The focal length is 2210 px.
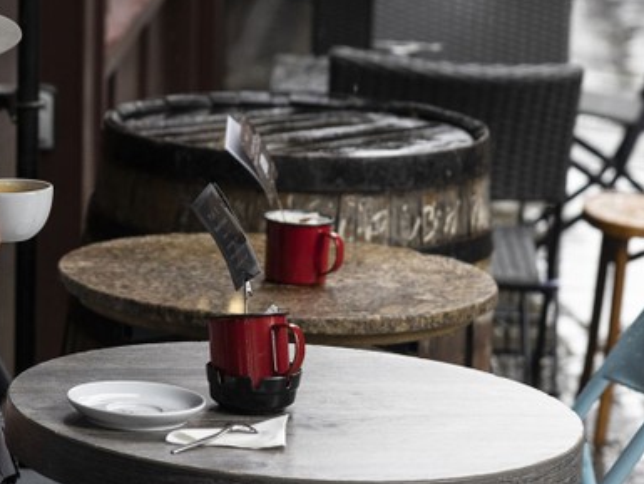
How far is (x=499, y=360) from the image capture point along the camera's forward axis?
6.47 meters

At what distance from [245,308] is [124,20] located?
3333mm

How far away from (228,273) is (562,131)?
2.01 m

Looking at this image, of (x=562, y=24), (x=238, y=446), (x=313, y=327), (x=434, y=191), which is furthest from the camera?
(x=562, y=24)

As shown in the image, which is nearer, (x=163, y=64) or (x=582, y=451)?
(x=582, y=451)

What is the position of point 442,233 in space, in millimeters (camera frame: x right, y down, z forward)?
(229, -16, 4210)

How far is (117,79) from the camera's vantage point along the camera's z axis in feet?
22.6

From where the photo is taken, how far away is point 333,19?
7.13 m

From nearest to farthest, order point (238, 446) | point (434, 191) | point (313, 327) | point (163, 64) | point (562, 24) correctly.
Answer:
point (238, 446) < point (313, 327) < point (434, 191) < point (562, 24) < point (163, 64)

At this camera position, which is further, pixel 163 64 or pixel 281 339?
pixel 163 64

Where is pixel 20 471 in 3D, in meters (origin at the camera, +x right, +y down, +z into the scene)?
(-0.49, 0.38, 3.62)

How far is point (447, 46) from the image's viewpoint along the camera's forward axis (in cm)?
698

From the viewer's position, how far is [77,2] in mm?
5607

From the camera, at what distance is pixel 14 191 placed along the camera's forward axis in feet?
10.4

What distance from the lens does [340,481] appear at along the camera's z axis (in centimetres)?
274

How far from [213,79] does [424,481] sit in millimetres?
6540

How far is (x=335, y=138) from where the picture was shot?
447 centimetres

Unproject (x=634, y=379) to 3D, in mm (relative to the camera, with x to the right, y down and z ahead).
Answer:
(502, 220, 3581)

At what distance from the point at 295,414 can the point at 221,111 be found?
181 cm

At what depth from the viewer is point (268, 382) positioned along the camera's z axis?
2.98 m

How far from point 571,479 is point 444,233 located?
1.29m

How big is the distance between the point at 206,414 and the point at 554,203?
306cm

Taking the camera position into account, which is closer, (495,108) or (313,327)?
(313,327)
